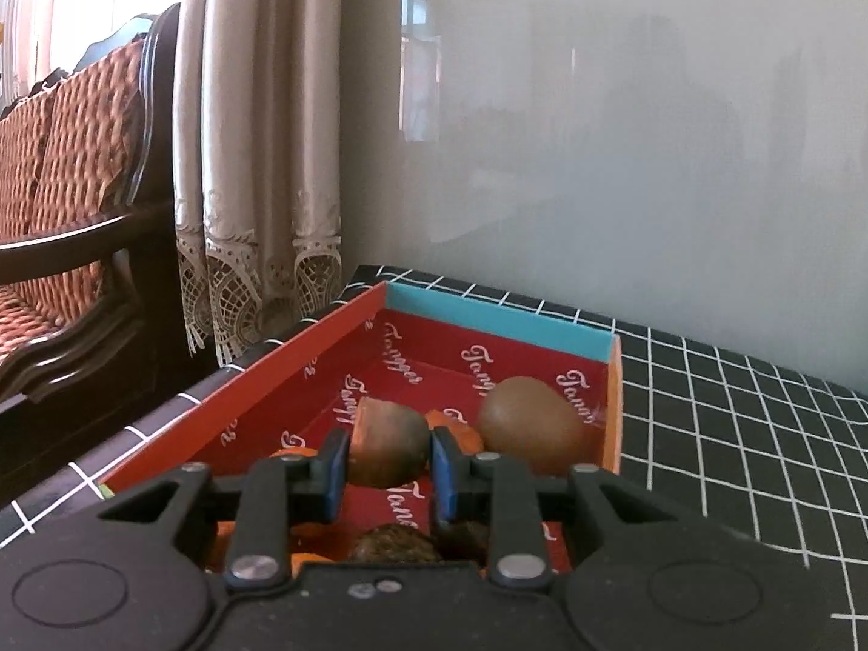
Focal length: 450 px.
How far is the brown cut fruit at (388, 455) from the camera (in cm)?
13.4
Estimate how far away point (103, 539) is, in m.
0.055
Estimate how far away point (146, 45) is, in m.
0.496
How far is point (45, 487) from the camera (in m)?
0.188
